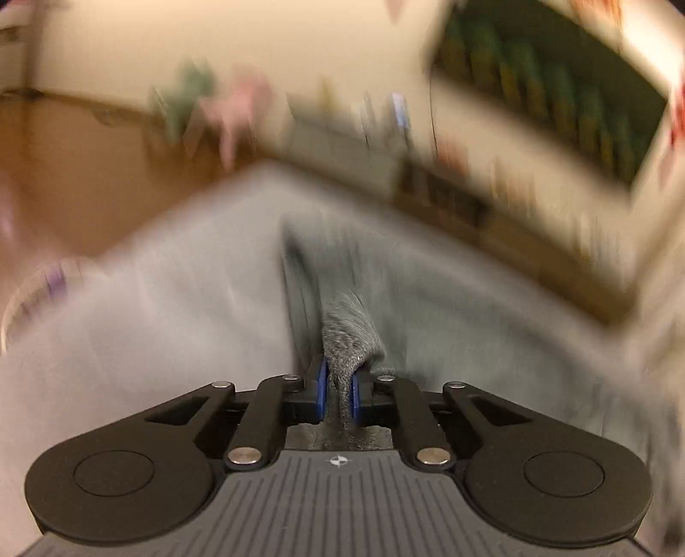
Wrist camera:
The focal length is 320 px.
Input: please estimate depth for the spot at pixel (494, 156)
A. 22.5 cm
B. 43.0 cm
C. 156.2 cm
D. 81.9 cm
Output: C
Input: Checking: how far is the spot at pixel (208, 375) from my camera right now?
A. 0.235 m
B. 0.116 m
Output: A
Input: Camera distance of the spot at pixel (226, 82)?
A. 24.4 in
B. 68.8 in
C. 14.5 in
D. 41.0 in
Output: B
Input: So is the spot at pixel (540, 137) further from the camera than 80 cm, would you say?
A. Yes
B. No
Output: A
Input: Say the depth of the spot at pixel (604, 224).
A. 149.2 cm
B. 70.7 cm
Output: A
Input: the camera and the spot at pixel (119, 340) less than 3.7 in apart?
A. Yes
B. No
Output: B
